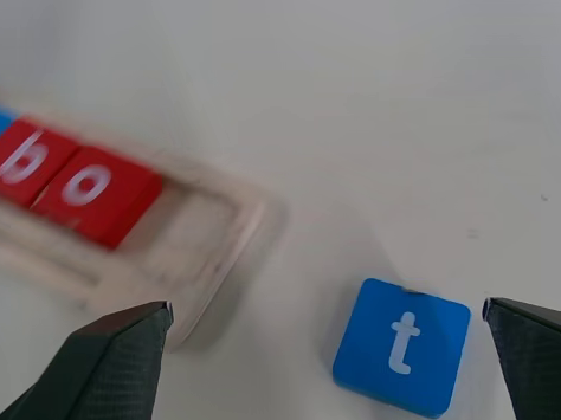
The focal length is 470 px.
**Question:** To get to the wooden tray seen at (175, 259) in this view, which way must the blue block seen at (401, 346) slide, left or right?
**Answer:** left

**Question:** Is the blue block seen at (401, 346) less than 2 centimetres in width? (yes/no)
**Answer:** no

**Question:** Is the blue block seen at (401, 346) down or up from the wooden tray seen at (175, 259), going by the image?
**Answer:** down

